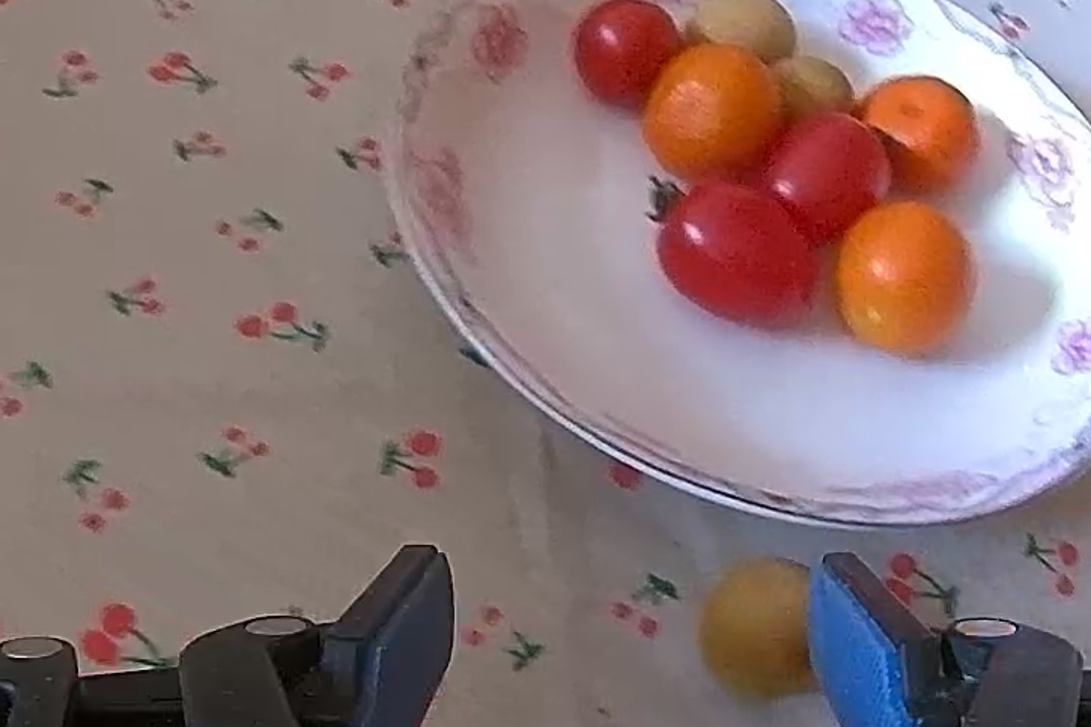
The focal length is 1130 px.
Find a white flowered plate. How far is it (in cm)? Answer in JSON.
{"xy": [519, 185], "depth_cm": 26.2}
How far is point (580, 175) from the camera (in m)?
0.271
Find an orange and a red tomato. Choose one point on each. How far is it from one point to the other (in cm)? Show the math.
Orange: at (905, 267), depth ~ 24.2 cm
Red tomato: at (736, 253), depth ~ 24.2 cm
Difference across the image ~ 3.7 cm
Depth difference = 24.2 - 24.2 = 0.0 cm
Total distance = sqrt(difference across the image**2 + depth difference**2) = sqrt(3.7**2 + 0.0**2) = 3.7 cm
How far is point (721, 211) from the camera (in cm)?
24.4
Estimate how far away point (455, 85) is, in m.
0.257
